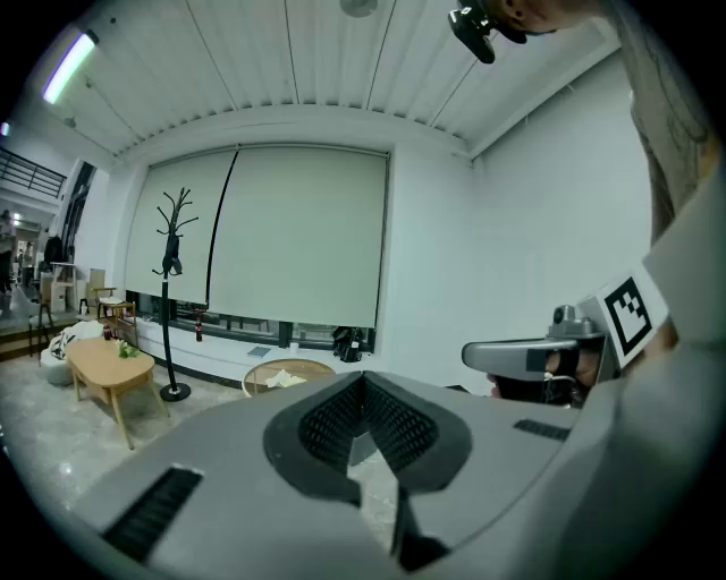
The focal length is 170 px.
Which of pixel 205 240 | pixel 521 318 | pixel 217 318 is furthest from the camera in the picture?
pixel 217 318

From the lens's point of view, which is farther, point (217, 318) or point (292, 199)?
point (217, 318)

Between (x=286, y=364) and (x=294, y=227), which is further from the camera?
(x=294, y=227)

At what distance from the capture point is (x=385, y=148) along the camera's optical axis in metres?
1.582

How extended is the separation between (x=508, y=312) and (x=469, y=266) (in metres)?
0.594

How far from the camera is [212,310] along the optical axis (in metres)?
1.423

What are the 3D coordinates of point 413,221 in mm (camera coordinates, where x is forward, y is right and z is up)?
(1501, 479, 636)

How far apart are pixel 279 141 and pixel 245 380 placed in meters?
2.296

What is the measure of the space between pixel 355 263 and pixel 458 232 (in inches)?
43.52

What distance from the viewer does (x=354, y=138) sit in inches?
58.09

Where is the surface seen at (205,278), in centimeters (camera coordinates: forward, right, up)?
(140.6, -160.9, 11.7)

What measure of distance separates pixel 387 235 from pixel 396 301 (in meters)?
0.649

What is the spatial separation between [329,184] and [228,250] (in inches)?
48.07

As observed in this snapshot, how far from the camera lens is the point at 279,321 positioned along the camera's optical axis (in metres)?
1.535

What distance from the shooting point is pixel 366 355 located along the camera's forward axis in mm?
1631

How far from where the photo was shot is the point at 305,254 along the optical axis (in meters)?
1.556

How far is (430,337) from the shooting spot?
1544 mm

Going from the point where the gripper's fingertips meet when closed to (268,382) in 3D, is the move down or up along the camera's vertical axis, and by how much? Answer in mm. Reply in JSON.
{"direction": "down", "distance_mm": 499}

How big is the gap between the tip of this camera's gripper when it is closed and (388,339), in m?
1.447

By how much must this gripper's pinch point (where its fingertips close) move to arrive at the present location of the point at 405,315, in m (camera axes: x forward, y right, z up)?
(1.391, 0.382, -0.182)

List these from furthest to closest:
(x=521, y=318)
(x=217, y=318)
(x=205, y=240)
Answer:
(x=217, y=318) → (x=205, y=240) → (x=521, y=318)

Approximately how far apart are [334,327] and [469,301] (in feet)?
4.945

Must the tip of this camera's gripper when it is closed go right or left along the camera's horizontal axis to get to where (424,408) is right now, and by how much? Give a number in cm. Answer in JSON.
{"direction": "right", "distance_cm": 1.8}

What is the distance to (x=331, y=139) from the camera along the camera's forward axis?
4.873 feet

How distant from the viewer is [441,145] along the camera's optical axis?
1.481 m

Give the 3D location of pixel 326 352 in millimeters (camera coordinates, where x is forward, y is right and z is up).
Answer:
(1633, -358, -636)

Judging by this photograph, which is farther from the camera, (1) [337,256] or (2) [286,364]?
(1) [337,256]
